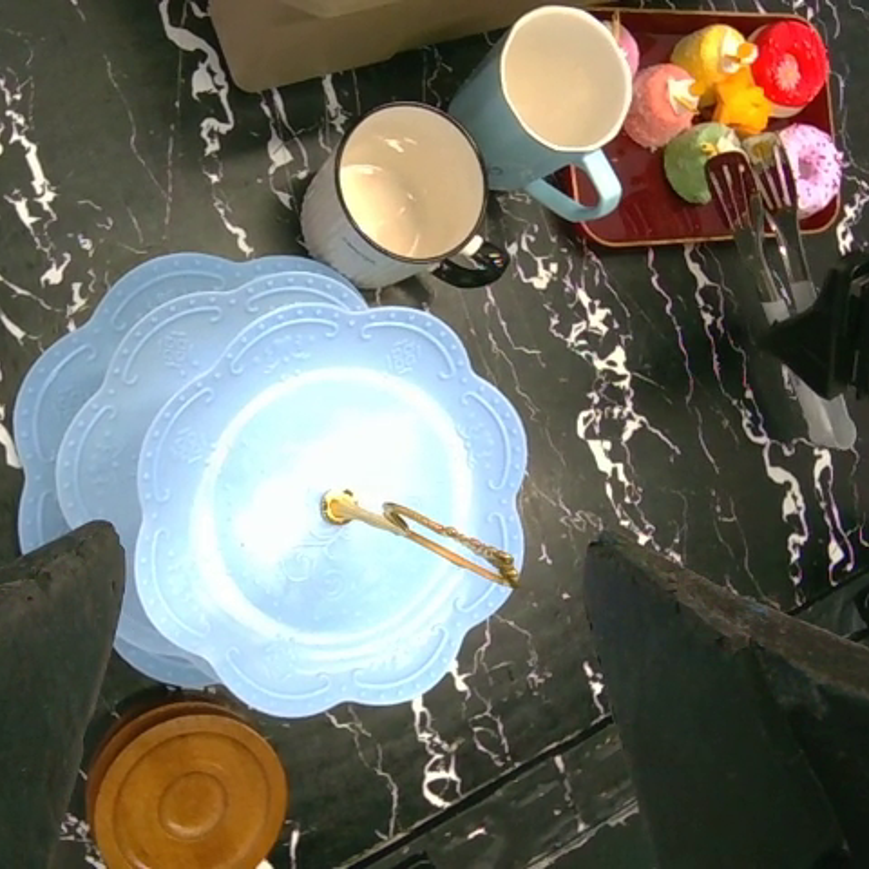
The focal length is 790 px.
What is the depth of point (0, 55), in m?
0.45
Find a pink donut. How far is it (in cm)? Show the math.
Pixel: (806, 140)
Opposite edges: (804, 124), (827, 206)
Span in the image = √((827 − 804)² + (206 − 124)²) = 85 px
Physical span ≈ 6.4 cm
Depth = focal length × physical span ÷ span in the image = 790 × 6.4 ÷ 85 = 59.5 cm
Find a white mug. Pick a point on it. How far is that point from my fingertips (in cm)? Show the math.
Where the fingertips would meet: at (349, 535), depth ≈ 14.9 cm
White mug: at (395, 200), depth ≈ 42.1 cm
Forward = object depth − fingertip depth = 42.1 − 14.9 = 27.2 cm
Right of the fingertips ≈ 2.0 cm
Down from the fingertips ≈ -14.8 cm
Straight-line distance = √(forward² + right² + down²) = √(27.2² + 2.0² + (-14.8)²) = 31.0 cm
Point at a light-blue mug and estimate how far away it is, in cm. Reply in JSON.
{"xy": [544, 98], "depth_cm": 43.5}
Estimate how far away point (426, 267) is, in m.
0.44
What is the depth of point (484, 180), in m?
0.44
